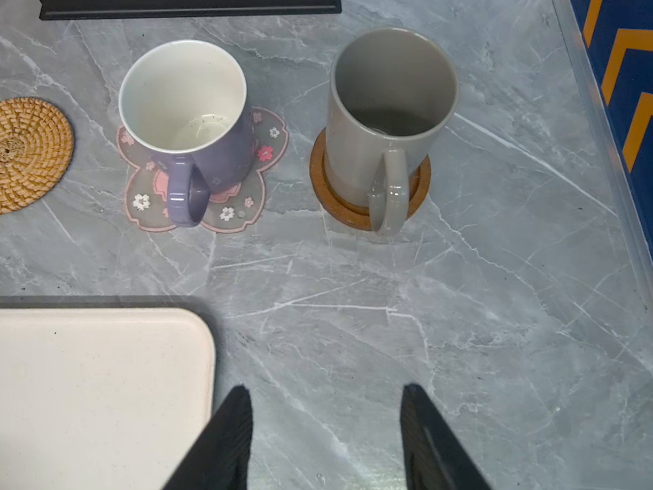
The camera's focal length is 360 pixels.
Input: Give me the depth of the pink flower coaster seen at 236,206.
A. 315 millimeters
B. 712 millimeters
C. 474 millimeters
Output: A. 315 millimeters
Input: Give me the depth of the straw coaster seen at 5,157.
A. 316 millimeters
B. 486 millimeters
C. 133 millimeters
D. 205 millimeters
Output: A. 316 millimeters
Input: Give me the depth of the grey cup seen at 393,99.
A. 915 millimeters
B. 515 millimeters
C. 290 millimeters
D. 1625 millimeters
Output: C. 290 millimeters
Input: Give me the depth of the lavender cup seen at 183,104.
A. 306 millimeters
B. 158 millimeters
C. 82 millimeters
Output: A. 306 millimeters
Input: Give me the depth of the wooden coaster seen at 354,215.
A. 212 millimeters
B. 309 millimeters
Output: B. 309 millimeters
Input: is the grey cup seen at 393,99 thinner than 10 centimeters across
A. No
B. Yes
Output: B. Yes
